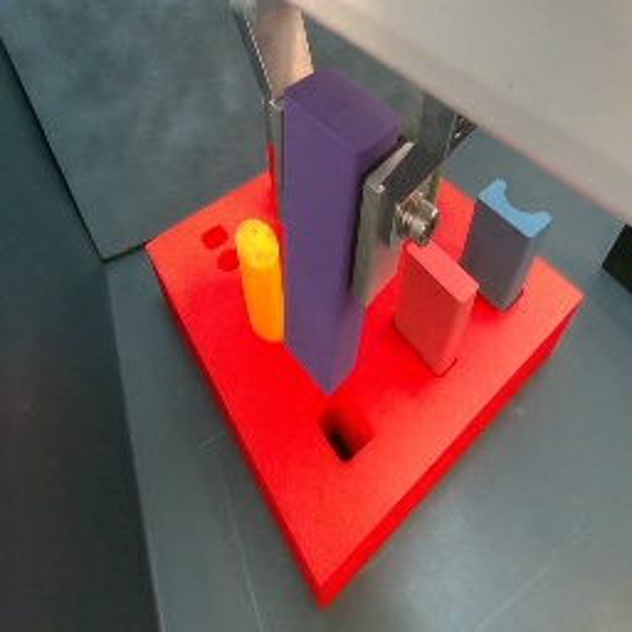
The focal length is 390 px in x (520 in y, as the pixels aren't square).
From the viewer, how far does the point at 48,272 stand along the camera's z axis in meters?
0.27

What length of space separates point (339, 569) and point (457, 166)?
352 mm

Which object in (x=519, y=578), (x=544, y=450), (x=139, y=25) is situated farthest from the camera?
(x=139, y=25)

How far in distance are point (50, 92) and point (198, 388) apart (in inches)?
9.51

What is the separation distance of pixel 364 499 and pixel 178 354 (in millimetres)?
182

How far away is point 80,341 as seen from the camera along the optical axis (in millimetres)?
272

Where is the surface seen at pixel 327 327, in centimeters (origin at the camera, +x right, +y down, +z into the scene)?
(0.7, 0.2, 15.4)

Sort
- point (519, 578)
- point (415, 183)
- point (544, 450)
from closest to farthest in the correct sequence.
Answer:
point (415, 183) → point (519, 578) → point (544, 450)

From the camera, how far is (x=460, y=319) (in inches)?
8.23

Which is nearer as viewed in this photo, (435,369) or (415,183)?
(415,183)

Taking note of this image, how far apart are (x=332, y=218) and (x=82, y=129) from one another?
1.070 ft

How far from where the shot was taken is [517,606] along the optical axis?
0.22m

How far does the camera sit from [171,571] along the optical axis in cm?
23.6

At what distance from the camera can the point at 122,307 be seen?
0.34 meters

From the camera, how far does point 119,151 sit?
1.176 feet

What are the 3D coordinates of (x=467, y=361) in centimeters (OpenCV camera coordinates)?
(10.0, 2.0, 24.2)

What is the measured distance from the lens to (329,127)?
0.11 metres

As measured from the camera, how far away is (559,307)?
0.26m

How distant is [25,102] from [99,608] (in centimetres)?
33.0

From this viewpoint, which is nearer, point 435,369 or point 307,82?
point 307,82

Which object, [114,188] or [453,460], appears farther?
[114,188]

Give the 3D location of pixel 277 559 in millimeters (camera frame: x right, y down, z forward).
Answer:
(-19, 111, 237)

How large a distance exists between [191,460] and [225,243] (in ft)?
0.41
